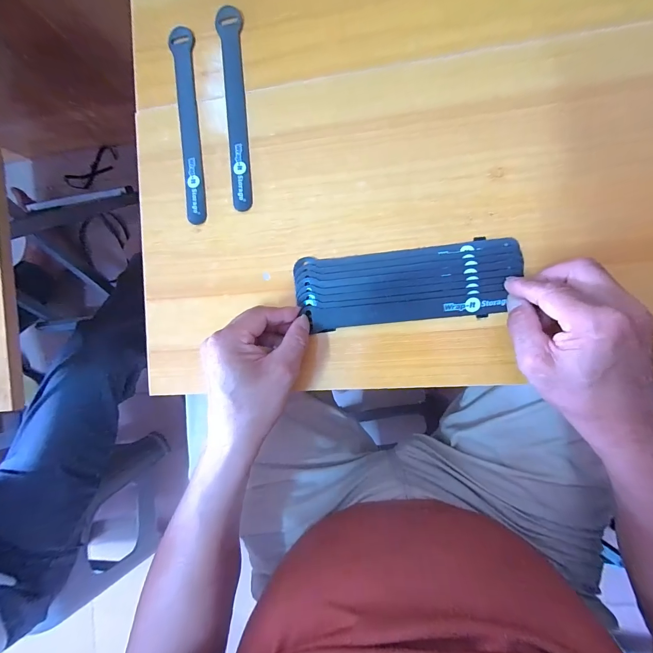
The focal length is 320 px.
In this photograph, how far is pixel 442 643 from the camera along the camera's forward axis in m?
0.215

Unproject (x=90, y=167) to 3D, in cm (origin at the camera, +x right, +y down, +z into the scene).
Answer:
(-70.3, -47.4, 96.3)

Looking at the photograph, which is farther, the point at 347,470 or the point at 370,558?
the point at 347,470

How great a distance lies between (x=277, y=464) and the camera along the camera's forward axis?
0.369 metres

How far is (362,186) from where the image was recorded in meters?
0.301

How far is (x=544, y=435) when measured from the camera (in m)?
0.330

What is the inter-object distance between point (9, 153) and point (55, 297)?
1.191ft

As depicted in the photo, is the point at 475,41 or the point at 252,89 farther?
the point at 252,89

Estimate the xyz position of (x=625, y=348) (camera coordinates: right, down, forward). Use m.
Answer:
(0.192, 0.014, 0.208)

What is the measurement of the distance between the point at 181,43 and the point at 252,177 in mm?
156

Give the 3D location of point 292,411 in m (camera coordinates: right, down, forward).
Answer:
(-0.040, 0.099, 0.376)

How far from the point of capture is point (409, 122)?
0.968 ft

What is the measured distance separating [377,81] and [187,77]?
0.196 metres

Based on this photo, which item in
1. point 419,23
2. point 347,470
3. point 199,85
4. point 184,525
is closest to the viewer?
point 184,525

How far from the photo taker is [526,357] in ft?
0.800

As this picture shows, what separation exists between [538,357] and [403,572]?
0.650 feet

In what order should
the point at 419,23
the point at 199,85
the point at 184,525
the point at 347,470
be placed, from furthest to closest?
the point at 347,470 → the point at 199,85 → the point at 419,23 → the point at 184,525

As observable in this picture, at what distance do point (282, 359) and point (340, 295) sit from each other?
0.277ft

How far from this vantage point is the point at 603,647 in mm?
230

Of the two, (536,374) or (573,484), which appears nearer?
(536,374)

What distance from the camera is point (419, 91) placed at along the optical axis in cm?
29.0

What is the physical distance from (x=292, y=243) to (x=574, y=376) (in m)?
0.250

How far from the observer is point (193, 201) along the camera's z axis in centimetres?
32.8
